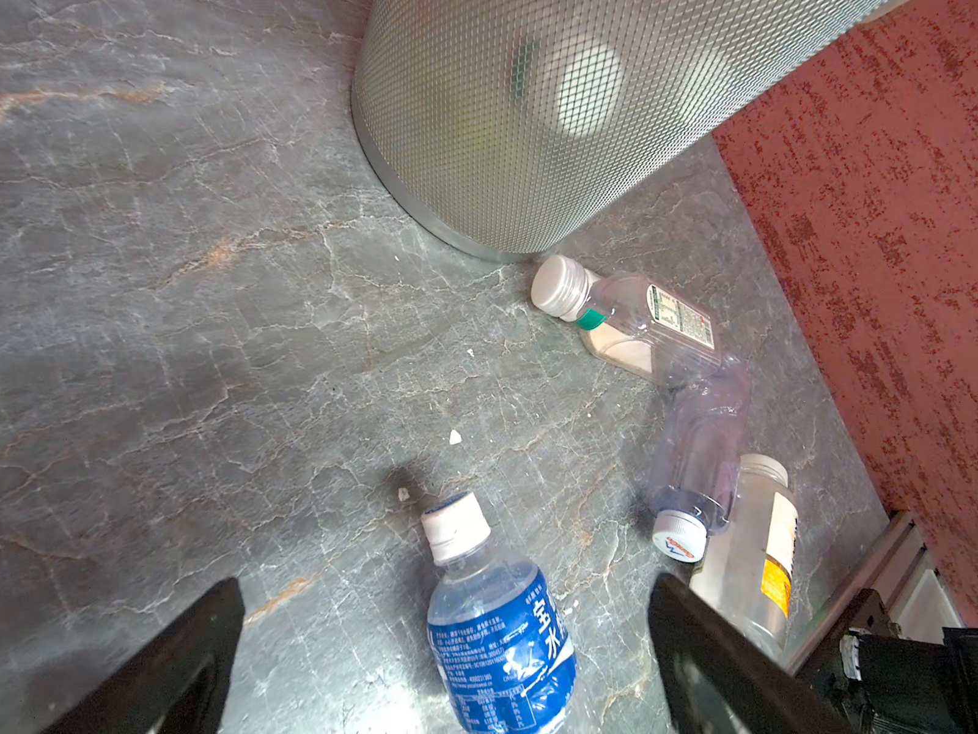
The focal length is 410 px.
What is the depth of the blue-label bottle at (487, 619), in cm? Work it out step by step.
Actual span: about 5.8 cm
Edges: (429, 642), (549, 596)
Apparent span = sqrt((549 - 429)^2 + (642 - 596)^2) = 129 px
Depth = focal length * actual span / apparent span = 410 * 5.8 / 129 = 18.4 cm
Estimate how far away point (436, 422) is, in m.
0.262
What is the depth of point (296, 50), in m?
0.301
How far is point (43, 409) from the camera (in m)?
0.174
